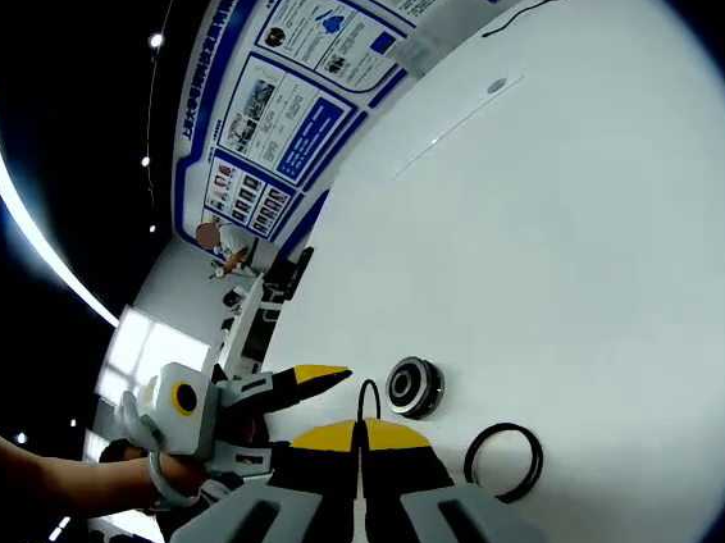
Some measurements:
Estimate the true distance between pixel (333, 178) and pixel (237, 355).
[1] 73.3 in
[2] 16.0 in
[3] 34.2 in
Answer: 1
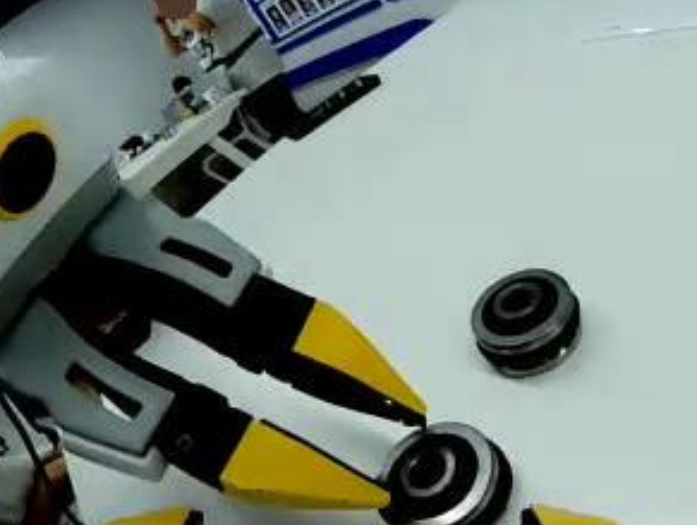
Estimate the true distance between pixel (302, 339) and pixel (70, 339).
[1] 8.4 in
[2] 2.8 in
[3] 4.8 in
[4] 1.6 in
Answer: 2
